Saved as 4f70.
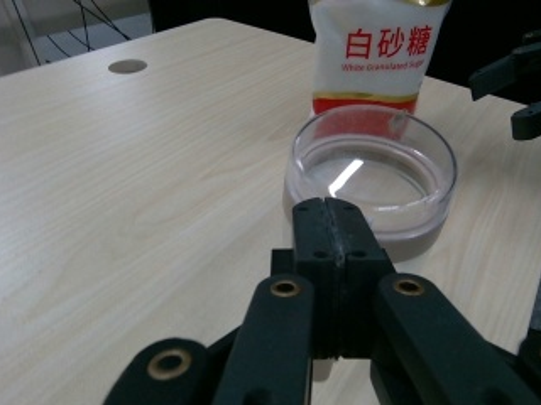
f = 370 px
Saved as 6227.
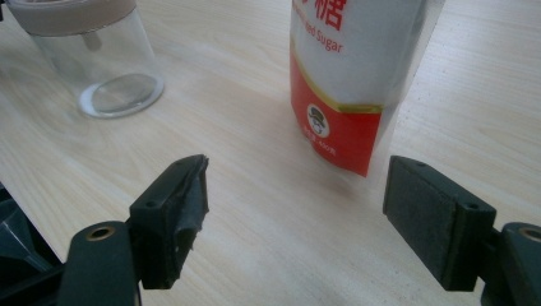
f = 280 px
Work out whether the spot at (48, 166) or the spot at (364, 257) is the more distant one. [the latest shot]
The spot at (48, 166).
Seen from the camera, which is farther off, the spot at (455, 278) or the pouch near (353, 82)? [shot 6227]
The pouch near (353, 82).
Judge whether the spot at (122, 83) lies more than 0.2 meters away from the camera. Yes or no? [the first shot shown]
Yes.
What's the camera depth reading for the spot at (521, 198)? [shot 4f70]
Approximately 0.312 meters.
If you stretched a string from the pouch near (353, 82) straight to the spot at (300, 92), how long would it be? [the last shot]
Approximately 0.049 meters.
